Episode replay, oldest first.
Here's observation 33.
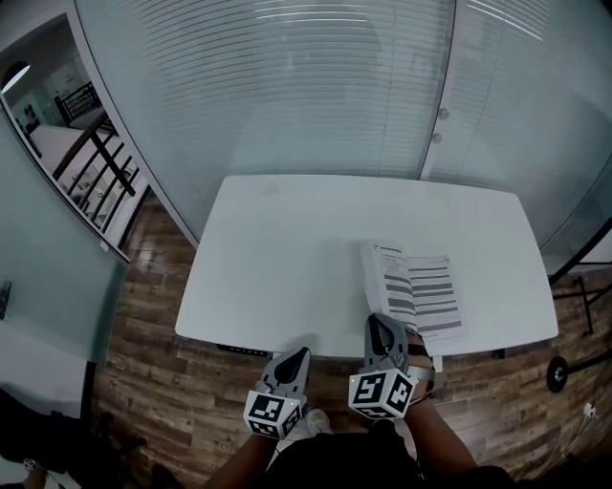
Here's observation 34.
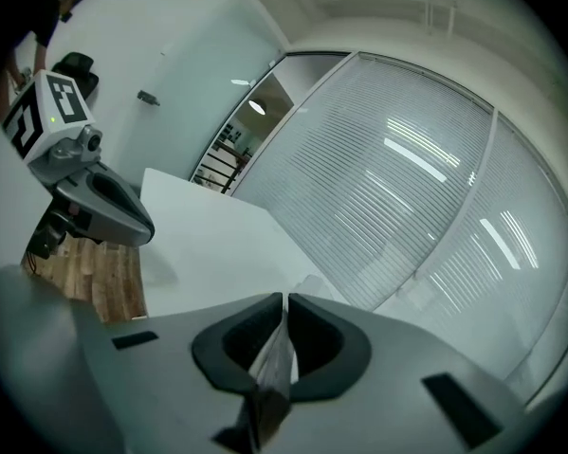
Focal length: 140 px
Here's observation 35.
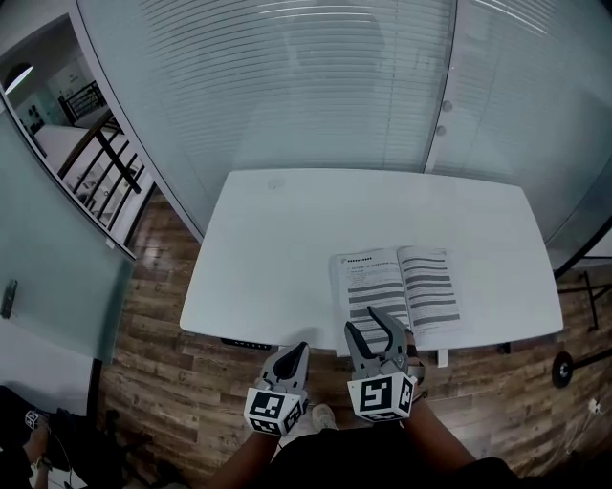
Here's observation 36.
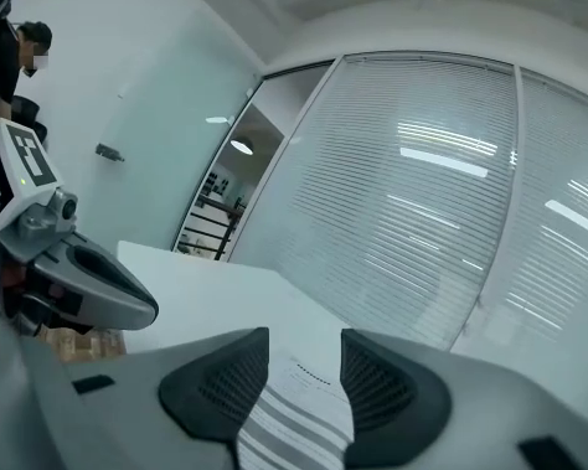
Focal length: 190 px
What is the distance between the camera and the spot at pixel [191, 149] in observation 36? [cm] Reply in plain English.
Estimated at 138.7 centimeters.
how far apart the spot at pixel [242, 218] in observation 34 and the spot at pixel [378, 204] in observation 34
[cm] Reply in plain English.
Roughly 55.6 centimeters in a straight line.
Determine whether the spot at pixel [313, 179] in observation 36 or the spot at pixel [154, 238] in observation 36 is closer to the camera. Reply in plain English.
That would be the spot at pixel [313, 179] in observation 36.
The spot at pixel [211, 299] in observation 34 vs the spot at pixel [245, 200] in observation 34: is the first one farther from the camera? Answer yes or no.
no
